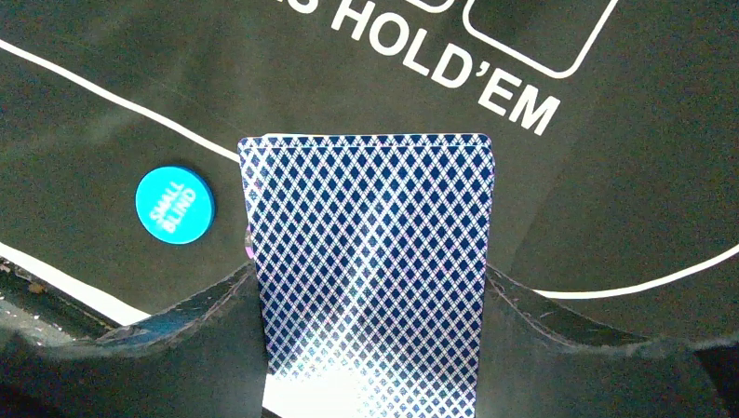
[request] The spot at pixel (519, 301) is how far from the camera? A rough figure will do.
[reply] 9cm
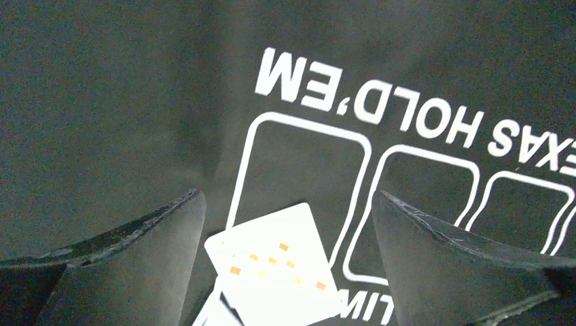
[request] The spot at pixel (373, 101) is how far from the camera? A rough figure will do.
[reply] 16cm
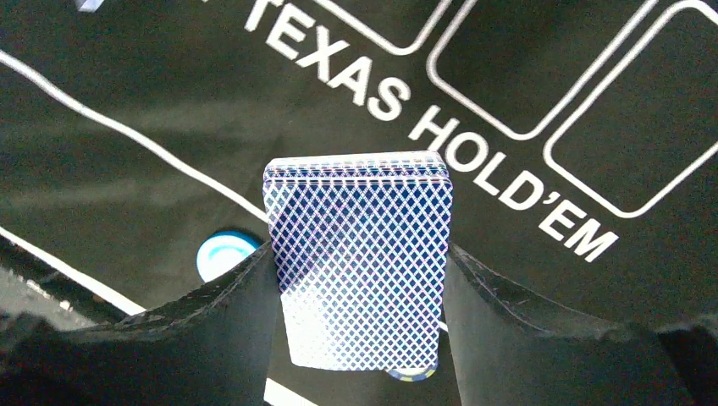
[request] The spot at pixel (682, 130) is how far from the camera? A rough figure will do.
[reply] 18cm
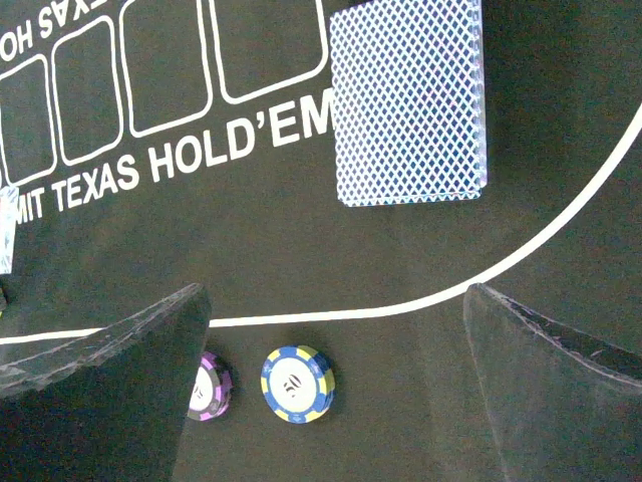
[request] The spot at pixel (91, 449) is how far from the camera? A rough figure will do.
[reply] 8cm
